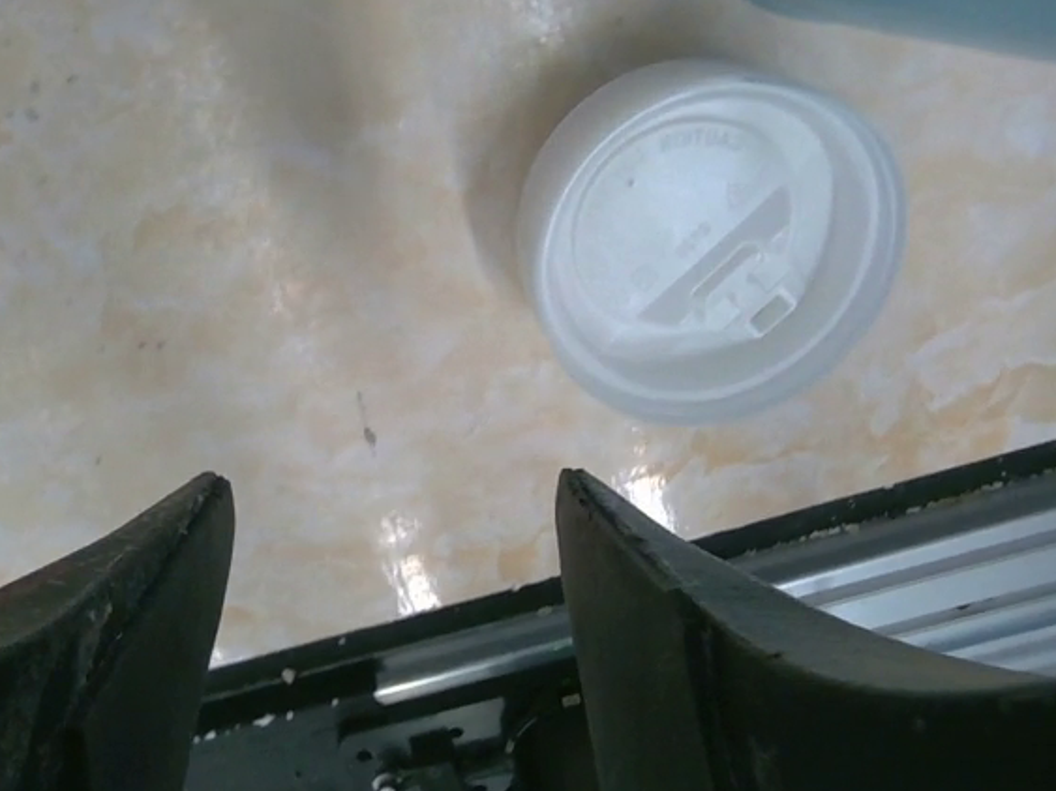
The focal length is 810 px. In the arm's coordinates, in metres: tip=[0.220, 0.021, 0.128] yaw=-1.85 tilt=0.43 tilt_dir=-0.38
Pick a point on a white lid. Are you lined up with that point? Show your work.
White lid: at (715, 222)
Spot straight below the gripper: (382, 280)
Error right in the picture: about 0.085 m
Error up in the picture: about 0.030 m
Picture right, in the arm's axes = (cos(yaw), sin(yaw)) = (cos(-1.85), sin(-1.85)) = (-0.276, -0.961)
Picture up, in the arm's axes = (-sin(yaw), cos(yaw)) = (0.961, -0.276)
Move = error right * picture right + error up * picture up = 0.085 * (-0.276, -0.961) + 0.030 * (0.961, -0.276) = (0.005, -0.090) m
Target = tip + move = (0.220, 0.021) + (0.005, -0.090) = (0.225, -0.069) m
Distance to move = sqrt(0.005^2 + (-0.090)^2) = 0.090 m
Lined up (within 0.02 m)? 0.090 >= 0.02, so no
